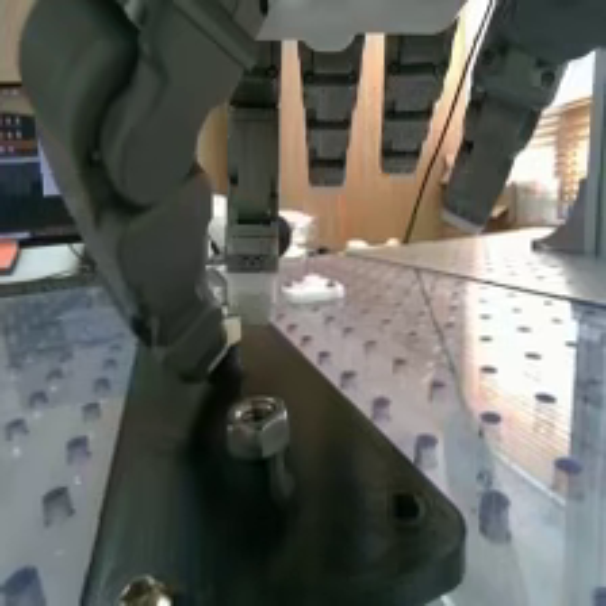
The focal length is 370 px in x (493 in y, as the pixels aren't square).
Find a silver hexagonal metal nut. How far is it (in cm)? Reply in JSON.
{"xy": [258, 428], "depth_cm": 7.5}
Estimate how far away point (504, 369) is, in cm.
14.7
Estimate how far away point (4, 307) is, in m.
0.355
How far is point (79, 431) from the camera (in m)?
0.129
